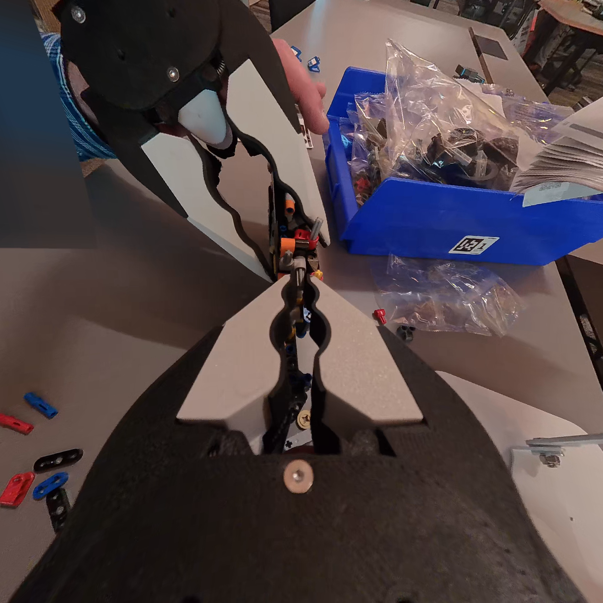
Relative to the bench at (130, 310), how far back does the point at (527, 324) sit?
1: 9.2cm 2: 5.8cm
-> 2
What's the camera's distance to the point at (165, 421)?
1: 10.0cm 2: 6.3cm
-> 2
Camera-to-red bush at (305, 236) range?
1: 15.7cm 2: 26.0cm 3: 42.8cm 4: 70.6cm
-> 1
